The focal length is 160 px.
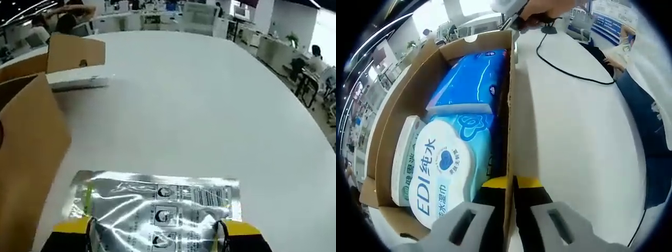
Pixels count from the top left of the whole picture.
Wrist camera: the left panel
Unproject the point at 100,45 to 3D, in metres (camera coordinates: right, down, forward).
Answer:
(-0.095, -0.123, 0.206)

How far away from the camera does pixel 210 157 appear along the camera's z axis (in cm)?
17.0

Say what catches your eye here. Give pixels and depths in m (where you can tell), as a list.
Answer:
- box (8, 176)
- silver foil pouch (159, 230): 0.105 m
- white table (200, 99): 0.252 m

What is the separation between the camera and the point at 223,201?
127 mm

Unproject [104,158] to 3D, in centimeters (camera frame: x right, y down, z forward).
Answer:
(-6.6, 3.3, 15.9)

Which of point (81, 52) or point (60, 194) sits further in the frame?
point (81, 52)

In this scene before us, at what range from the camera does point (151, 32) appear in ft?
2.261

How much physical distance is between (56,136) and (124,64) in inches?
10.34

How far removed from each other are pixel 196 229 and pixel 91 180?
0.339 feet

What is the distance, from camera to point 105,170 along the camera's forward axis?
5.81 inches

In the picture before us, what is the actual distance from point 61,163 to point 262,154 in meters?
0.238

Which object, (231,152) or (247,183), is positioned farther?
(231,152)

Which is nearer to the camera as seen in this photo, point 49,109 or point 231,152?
point 49,109

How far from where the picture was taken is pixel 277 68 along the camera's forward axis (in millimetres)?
2763

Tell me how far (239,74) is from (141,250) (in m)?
0.400

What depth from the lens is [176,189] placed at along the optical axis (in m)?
0.134

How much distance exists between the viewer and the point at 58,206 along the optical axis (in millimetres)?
111

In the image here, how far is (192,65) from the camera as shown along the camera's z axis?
36.5 centimetres
